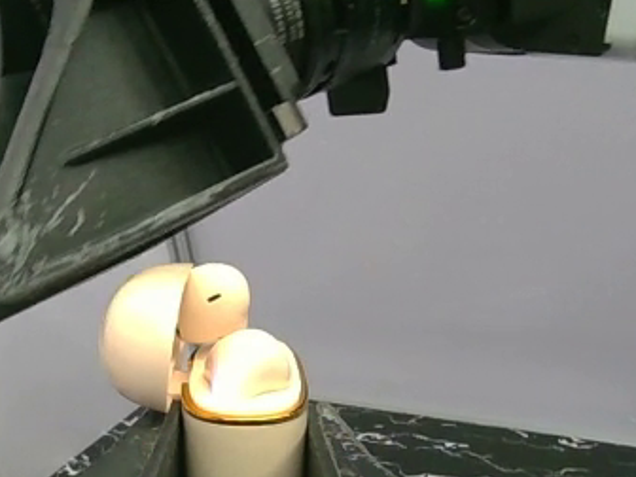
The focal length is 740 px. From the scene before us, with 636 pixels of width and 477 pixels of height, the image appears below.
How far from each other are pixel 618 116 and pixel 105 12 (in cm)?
70.3

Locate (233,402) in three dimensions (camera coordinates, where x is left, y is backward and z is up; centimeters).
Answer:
(1.4, -12.1, -2.7)

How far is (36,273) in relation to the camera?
0.503 ft

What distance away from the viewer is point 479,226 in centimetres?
88.7

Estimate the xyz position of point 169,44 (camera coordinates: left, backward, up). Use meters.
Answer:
(0.039, -0.194, 0.050)

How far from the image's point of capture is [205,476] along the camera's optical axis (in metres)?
0.121

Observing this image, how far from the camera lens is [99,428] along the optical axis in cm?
97.4

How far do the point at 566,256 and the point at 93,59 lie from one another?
2.475ft

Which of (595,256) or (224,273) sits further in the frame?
(595,256)

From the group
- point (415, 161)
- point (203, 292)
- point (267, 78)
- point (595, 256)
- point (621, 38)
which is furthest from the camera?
point (415, 161)

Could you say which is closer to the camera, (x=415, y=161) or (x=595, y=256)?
(x=595, y=256)

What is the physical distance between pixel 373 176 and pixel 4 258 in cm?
79.3

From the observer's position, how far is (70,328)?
92.6 centimetres

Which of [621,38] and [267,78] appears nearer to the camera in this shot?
[267,78]

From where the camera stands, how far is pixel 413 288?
3.119ft

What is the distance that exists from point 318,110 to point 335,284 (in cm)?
23.0

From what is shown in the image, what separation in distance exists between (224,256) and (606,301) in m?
0.511

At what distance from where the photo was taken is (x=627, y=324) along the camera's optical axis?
846mm

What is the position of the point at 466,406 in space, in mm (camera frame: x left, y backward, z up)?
(-188, -941, -214)

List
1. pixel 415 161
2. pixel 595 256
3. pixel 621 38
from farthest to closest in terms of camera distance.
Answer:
pixel 415 161 > pixel 595 256 > pixel 621 38

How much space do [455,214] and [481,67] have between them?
0.168m

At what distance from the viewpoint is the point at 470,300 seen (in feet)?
3.020

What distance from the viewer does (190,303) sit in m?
0.129
